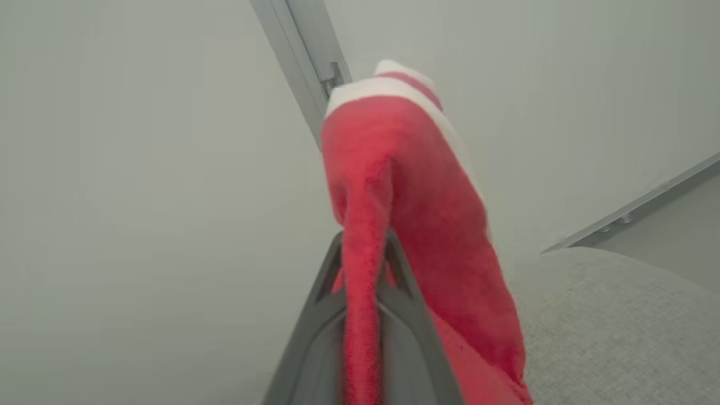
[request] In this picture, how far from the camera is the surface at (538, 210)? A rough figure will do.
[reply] 643 mm
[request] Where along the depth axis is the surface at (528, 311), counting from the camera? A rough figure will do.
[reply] 259 mm
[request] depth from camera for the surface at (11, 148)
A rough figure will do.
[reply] 377 mm
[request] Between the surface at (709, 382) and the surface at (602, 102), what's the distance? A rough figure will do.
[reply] 501 mm
